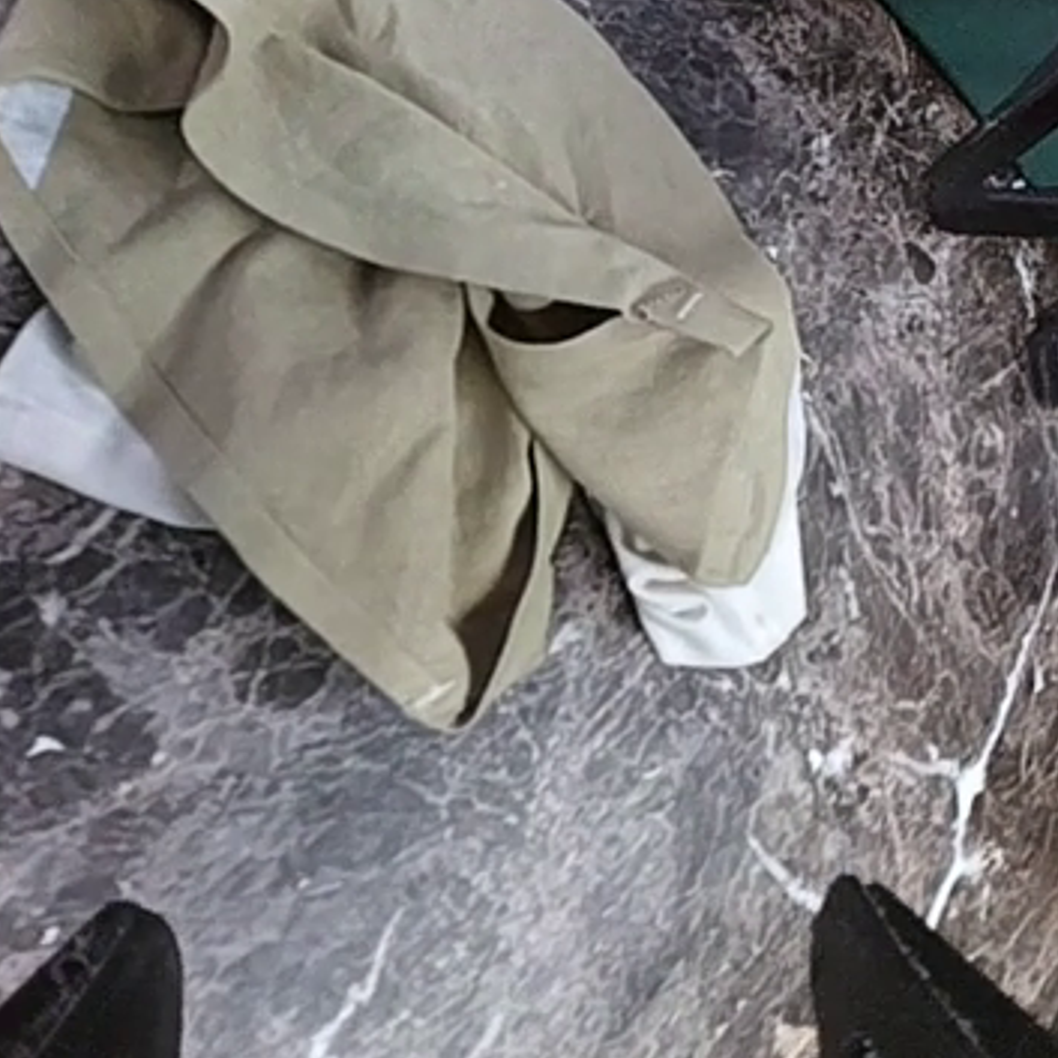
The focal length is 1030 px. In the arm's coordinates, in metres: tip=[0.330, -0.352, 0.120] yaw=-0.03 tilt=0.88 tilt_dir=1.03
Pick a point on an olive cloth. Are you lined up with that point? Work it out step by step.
Olive cloth: at (403, 277)
Where the gripper would land, going straight down: (218, 848)
Offset right in the image ≈ 0.024 m
Offset up in the image ≈ 0.107 m
Image right, in the arm's axes = (cos(yaw), sin(yaw)) = (cos(-0.03), sin(-0.03)) = (1.000, -0.030)
Image up, in the arm's axes = (-sin(yaw), cos(yaw)) = (0.030, 1.000)
Move = offset right × image right + offset up × image up = 0.024 × (1.000, -0.030) + 0.107 × (0.030, 1.000) = (0.027, 0.106) m
Goal = tip + move = (0.330, -0.352) + (0.027, 0.106) = (0.357, -0.246) m
Length of the move = √(0.027² + 0.106²) = 0.109 m
Lined up (within 0.02 m)? 0.109 ≥ 0.02, so no
